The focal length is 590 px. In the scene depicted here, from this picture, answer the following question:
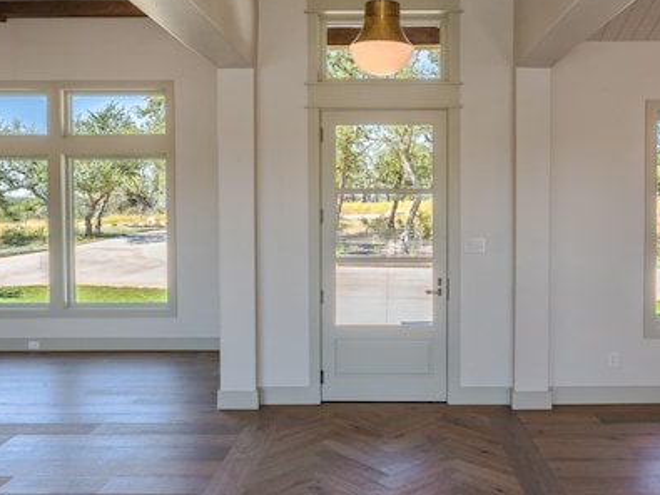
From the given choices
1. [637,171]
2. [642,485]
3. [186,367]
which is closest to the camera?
[642,485]

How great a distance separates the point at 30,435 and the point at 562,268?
410 cm

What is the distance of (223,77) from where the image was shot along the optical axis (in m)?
4.60

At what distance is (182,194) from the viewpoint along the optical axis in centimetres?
665

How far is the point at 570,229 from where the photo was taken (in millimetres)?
4576

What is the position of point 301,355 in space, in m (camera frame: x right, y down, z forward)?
(-0.22, 0.86, 4.82)

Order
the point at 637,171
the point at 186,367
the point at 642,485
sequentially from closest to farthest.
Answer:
the point at 642,485
the point at 637,171
the point at 186,367

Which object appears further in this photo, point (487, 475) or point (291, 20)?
point (291, 20)

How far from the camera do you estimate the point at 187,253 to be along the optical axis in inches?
263

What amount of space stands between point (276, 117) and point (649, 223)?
313 cm

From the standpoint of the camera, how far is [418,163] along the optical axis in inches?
185

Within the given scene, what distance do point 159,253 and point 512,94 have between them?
4.29 metres

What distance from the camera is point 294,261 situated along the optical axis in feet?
15.7

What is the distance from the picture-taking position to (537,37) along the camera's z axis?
12.3 feet

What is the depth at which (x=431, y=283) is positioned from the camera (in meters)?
4.74

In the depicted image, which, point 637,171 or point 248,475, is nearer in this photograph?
point 248,475

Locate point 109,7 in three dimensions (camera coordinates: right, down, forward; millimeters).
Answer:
(-2253, -2476, 6233)

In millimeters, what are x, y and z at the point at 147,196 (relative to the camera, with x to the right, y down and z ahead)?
(-2026, -582, 6847)

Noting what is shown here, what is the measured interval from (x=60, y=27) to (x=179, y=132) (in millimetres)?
1666

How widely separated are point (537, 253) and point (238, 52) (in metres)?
2.67

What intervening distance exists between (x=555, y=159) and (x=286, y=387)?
2.82 m

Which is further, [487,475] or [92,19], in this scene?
[92,19]

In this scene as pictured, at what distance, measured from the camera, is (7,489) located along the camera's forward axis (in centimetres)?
359
